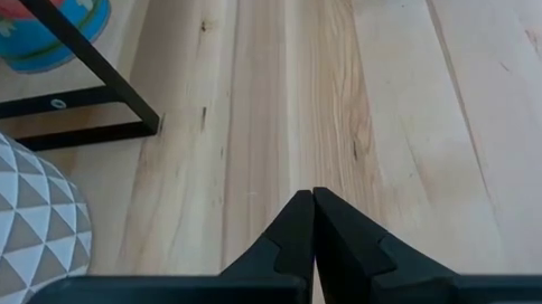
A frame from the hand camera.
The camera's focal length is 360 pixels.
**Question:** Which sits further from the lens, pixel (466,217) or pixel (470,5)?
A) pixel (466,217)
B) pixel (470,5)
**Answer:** B) pixel (470,5)

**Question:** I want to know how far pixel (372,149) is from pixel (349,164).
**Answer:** 1.4 cm

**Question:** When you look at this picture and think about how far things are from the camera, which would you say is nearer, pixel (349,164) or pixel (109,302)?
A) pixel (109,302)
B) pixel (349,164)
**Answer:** A) pixel (109,302)

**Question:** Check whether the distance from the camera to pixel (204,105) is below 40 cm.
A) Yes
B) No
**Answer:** A) Yes

